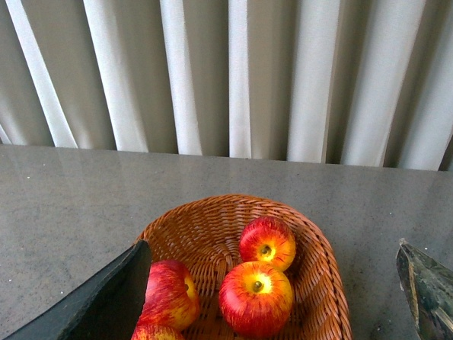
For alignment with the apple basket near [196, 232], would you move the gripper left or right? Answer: left
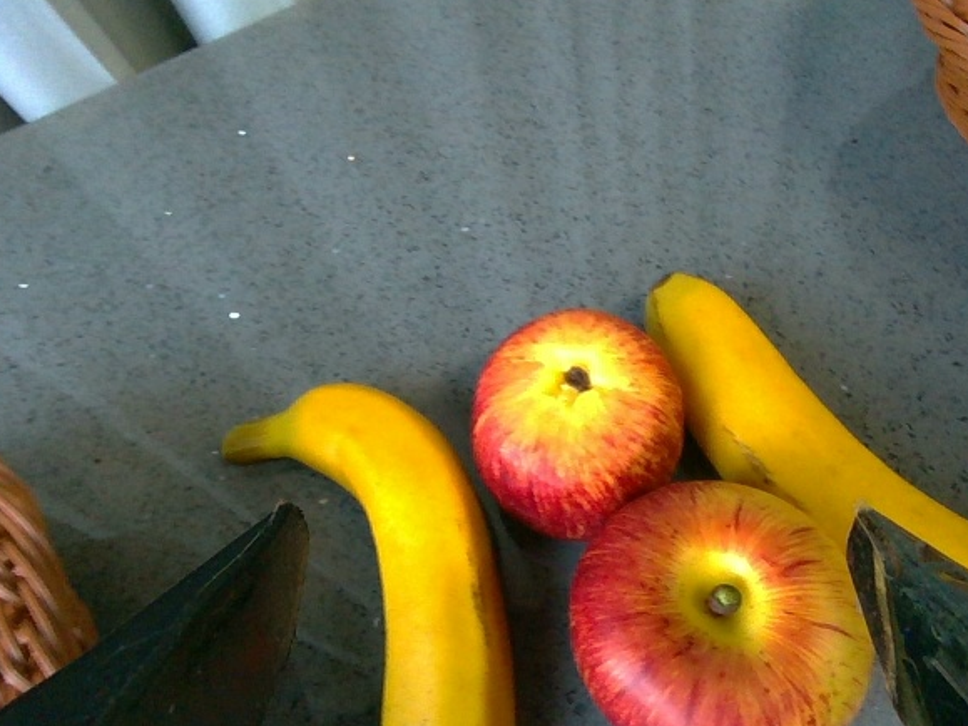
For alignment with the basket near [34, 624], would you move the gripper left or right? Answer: left
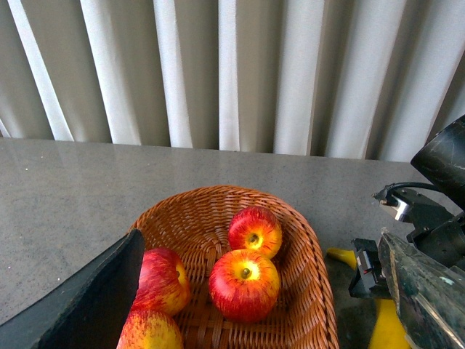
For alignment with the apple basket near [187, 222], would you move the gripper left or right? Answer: left
